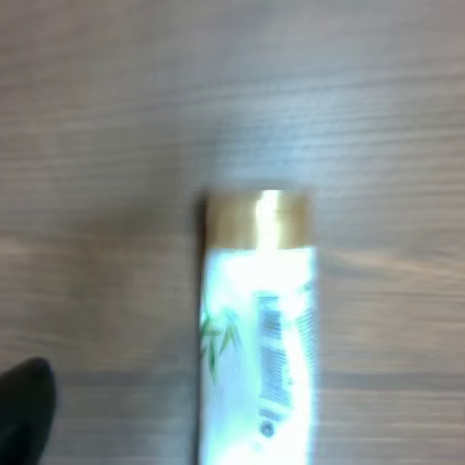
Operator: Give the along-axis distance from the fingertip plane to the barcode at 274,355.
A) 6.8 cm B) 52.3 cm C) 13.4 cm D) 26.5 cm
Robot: A
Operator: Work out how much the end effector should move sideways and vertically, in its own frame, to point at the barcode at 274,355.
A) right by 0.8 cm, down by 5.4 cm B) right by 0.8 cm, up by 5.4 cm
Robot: A
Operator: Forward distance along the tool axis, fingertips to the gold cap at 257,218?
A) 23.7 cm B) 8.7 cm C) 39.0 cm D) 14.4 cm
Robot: B
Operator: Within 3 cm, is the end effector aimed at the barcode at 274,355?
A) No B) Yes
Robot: A
